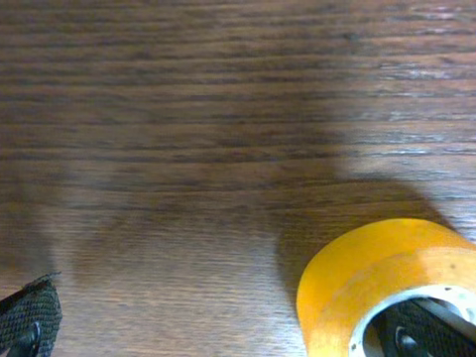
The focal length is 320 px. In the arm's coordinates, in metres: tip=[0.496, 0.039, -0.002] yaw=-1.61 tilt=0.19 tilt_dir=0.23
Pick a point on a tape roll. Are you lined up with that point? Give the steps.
Tape roll: pixel (401, 259)
Going straight down, the gripper lands at: (219, 282)
Gap right in the picture ≈ 0.044 m
Gap up in the picture ≈ 0.021 m
Picture right, in the arm's axes = (cos(yaw), sin(yaw)) = (cos(-1.61), sin(-1.61)) = (-0.039, -0.999)
Picture up, in the arm's axes = (-sin(yaw), cos(yaw)) = (0.999, -0.039)
Move = gap right · picture right + gap up · picture up = 0.044 · (-0.039, -0.999) + 0.021 · (0.999, -0.039) = (0.019, -0.045) m
Goal = tip + move = (0.496, 0.039) + (0.019, -0.045) = (0.515, -0.006) m
Length of the move = √(0.019² + (-0.045)²) = 0.049 m
Lined up (within 0.02 m)? 0.049 ≥ 0.02, so no
